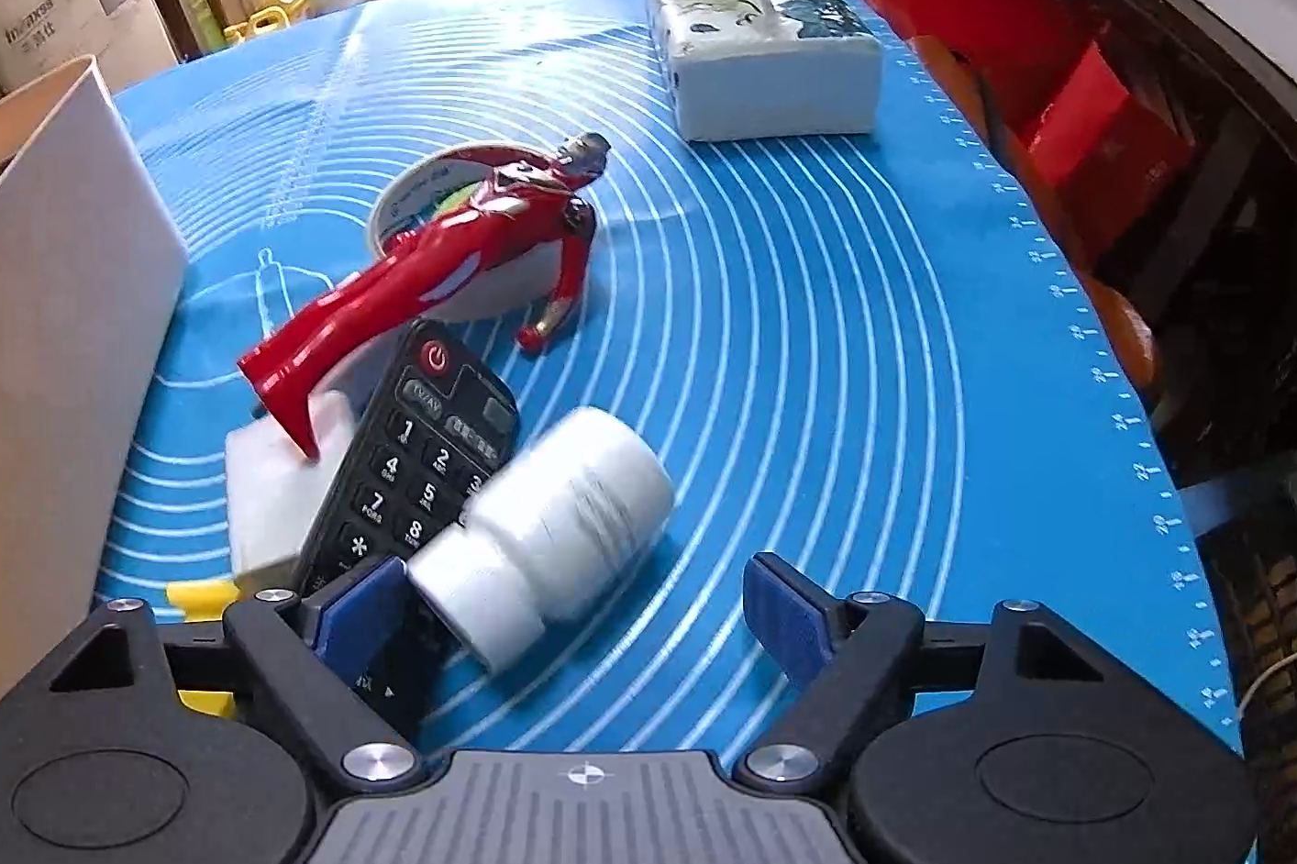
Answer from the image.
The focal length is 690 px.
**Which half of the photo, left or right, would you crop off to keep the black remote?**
Right.

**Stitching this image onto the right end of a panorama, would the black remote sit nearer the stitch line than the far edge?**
Yes.

